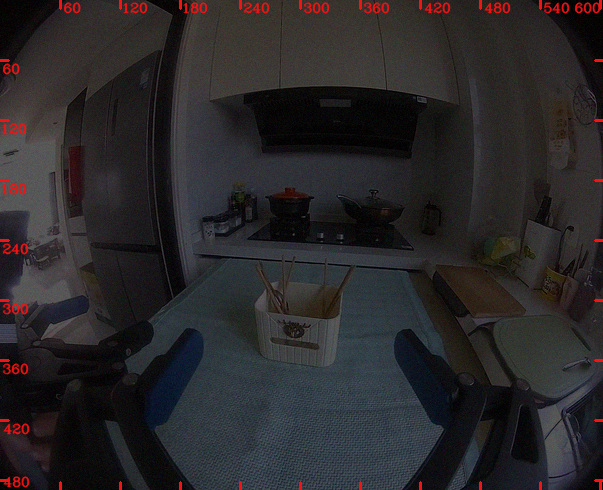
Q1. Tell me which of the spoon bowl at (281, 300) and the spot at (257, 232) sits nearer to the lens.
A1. The spoon bowl at (281, 300)

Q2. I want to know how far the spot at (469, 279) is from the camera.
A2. 59.9 centimetres

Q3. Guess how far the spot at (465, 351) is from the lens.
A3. 42.1 centimetres

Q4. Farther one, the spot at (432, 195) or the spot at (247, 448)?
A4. The spot at (432, 195)

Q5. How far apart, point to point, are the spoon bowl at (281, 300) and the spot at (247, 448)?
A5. 31.4 centimetres

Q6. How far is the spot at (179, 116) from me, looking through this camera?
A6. 74.7 centimetres

